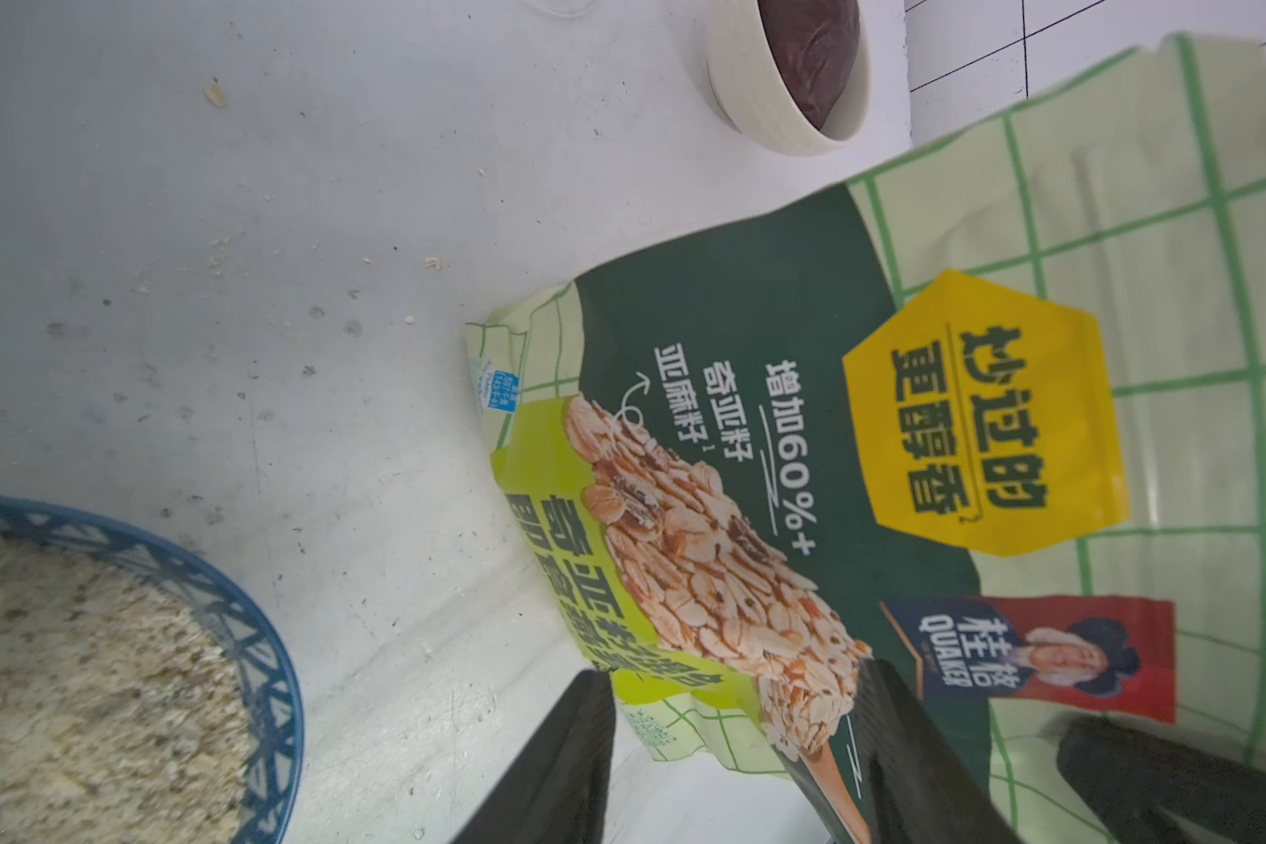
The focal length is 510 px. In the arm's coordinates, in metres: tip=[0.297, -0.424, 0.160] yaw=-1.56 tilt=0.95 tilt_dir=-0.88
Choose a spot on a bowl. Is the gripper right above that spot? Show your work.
Bowl: pixel (131, 549)
Spot straight below the gripper: (437, 559)
Offset right in the picture ≈ -0.076 m
Offset up in the picture ≈ 0.023 m
Picture right, in the arm's axes = (cos(yaw), sin(yaw)) = (cos(-1.56), sin(-1.56)) = (0.011, -1.000)
Picture up, in the arm's axes = (-sin(yaw), cos(yaw)) = (1.000, 0.011)
Move = offset right × picture right + offset up × picture up = -0.076 × (0.011, -1.000) + 0.023 × (1.000, 0.011) = (0.022, 0.076) m
Goal = tip + move = (0.297, -0.424) + (0.022, 0.076) = (0.319, -0.348) m
Length of the move = √(0.022² + 0.076²) = 0.079 m
Lined up (within 0.02 m)? 0.079 ≥ 0.02, so no
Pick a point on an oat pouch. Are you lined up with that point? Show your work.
Oat pouch: pixel (918, 423)
Spot straight below the gripper: (437, 559)
Offset right in the picture ≈ 0.005 m
Offset up in the picture ≈ 0.046 m
Picture right, in the arm's axes = (cos(yaw), sin(yaw)) = (cos(-1.56), sin(-1.56)) = (0.011, -1.000)
Picture up, in the arm's axes = (-sin(yaw), cos(yaw)) = (1.000, 0.011)
Move = offset right × picture right + offset up × picture up = 0.005 × (0.011, -1.000) + 0.046 × (1.000, 0.011) = (0.046, -0.004) m
Goal = tip + move = (0.297, -0.424) + (0.046, -0.004) = (0.343, -0.428) m
Length of the move = √(0.046² + (-0.004)²) = 0.046 m
Lined up (within 0.02 m)? 0.046 ≥ 0.02, so no
